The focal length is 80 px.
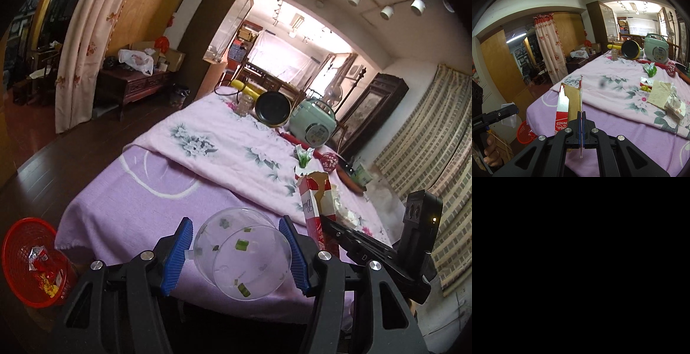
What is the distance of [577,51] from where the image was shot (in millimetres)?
1809

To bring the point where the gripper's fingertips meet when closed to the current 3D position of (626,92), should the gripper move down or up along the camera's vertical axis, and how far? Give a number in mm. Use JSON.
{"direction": "up", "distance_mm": 37}

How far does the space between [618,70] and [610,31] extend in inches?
104.63

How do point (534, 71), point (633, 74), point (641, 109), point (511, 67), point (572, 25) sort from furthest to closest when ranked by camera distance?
point (534, 71) → point (572, 25) → point (511, 67) → point (633, 74) → point (641, 109)

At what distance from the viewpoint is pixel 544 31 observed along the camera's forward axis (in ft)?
4.08

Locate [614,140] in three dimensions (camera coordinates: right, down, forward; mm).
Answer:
(33, 47, 69)

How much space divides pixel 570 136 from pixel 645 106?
0.24 meters

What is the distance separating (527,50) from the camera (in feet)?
9.18

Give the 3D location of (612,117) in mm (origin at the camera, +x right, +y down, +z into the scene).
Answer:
(84, 66, 208)

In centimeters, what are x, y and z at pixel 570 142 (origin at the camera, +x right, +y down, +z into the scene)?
(-1.0, 4.5, 6.6)

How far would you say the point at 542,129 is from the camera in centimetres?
21.8

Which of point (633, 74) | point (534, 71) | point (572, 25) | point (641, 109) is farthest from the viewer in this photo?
point (534, 71)

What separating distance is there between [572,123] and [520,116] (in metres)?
1.80

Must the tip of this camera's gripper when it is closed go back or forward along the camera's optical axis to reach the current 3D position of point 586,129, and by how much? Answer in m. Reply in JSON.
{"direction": "back", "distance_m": 0.046}

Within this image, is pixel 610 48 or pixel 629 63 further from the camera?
pixel 610 48

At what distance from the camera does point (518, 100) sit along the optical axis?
125.6 centimetres

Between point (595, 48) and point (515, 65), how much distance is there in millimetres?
2016

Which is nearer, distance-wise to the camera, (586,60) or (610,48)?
(610,48)

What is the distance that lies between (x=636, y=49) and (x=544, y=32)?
166.5cm

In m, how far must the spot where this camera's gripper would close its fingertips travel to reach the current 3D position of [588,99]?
0.15

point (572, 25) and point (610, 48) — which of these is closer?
point (610, 48)

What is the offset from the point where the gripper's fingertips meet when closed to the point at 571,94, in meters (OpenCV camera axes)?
(-0.017, -0.033, 0.006)

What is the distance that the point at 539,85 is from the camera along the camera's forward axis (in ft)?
9.40

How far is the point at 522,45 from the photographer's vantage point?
10.106ft

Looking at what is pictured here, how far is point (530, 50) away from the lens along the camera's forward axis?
9.115ft

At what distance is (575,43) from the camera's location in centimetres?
198.4

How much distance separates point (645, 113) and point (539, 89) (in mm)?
2911
